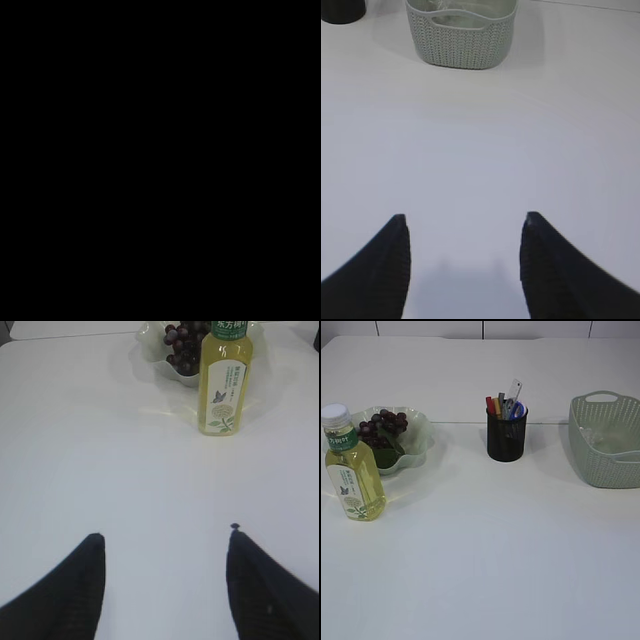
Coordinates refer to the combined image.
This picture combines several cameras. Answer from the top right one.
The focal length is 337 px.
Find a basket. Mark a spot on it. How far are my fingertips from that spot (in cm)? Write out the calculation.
Where the fingertips would meet: pixel (464, 222), depth ≈ 12.1 cm
Basket: pixel (460, 41), depth ≈ 45.7 cm
Forward = object depth - fingertip depth = 45.7 - 12.1 = 33.6 cm
Right of the fingertips ≈ -0.8 cm
Down from the fingertips ≈ -17.4 cm
Distance = sqrt(forward^2 + right^2 + down^2) = sqrt(33.6^2 + (-0.8)^2 + (-17.4)^2) = 37.8 cm
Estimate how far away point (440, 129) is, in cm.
43.3
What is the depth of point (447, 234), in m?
0.35
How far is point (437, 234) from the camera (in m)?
0.35
